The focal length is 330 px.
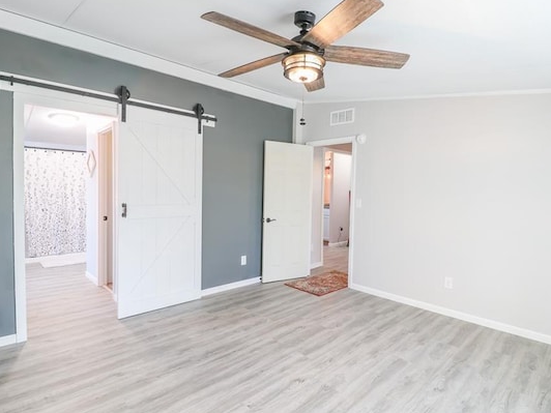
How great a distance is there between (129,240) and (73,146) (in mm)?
4079

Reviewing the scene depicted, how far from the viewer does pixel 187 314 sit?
3588 mm

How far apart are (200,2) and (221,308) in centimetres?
296

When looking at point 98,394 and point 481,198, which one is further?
point 481,198

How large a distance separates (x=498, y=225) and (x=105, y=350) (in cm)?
391

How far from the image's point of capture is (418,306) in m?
3.92

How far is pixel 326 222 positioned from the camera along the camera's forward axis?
807 centimetres

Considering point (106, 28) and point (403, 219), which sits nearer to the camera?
point (106, 28)

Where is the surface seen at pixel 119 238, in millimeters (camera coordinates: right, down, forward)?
(-1602, 331, 3409)

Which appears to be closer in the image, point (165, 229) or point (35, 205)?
point (165, 229)

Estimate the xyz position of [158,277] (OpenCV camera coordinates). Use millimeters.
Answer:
(-1302, 801, 3703)

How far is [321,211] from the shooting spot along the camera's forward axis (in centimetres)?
586

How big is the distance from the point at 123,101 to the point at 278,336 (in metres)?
2.75

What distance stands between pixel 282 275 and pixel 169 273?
1727 mm

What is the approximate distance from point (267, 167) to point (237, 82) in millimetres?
1175

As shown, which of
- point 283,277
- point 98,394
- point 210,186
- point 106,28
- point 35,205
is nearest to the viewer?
point 98,394

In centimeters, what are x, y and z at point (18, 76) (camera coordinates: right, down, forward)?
(-215, -109, 278)

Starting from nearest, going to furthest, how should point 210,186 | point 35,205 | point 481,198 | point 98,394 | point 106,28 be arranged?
point 98,394
point 106,28
point 481,198
point 210,186
point 35,205

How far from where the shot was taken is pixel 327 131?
4832mm

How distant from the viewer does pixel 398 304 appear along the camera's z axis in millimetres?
4006

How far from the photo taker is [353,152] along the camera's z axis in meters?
4.51

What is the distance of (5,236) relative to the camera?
2.80 metres

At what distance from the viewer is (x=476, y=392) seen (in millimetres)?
2302
